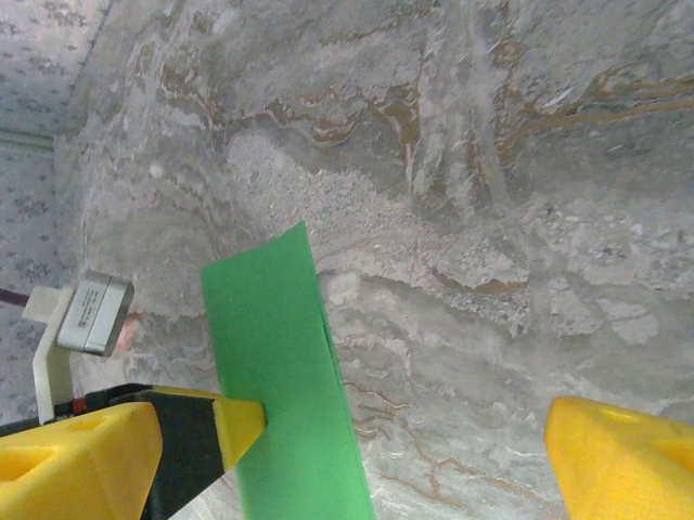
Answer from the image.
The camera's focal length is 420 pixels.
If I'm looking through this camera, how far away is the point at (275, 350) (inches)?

10 inches

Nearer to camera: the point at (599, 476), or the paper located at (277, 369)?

the point at (599, 476)

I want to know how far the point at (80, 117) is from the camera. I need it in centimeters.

61 centimeters

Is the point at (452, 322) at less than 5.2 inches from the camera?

no

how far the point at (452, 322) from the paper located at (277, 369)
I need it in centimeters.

12 centimeters

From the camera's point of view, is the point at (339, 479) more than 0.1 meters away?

yes

